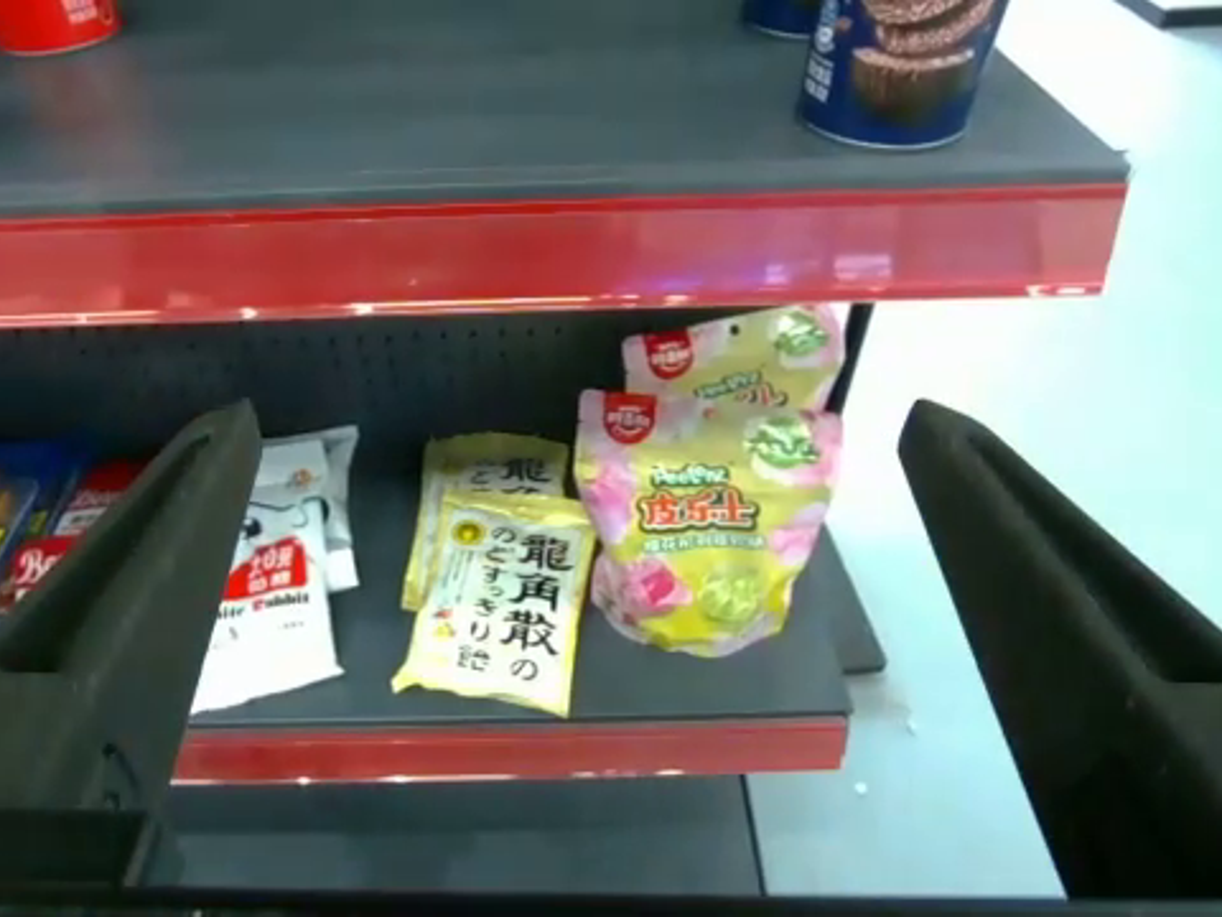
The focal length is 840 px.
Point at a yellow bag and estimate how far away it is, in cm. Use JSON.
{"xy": [495, 627], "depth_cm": 64.7}
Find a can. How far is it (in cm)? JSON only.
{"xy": [902, 49], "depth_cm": 30.0}
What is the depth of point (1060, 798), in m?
0.089
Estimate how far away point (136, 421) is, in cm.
80.6
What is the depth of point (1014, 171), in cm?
30.8
